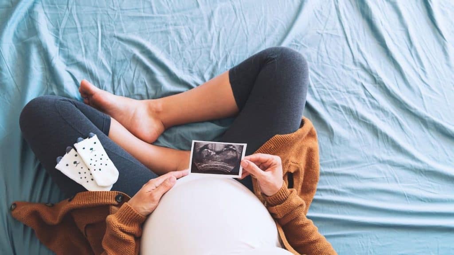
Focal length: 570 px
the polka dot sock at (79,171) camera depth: 121.5 centimeters.
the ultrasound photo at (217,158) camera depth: 115.6 centimeters.
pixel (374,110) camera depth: 149.2 centimeters.
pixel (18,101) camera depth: 135.9 centimeters.
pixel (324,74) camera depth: 152.3 centimeters.
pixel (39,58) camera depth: 141.6 centimeters.
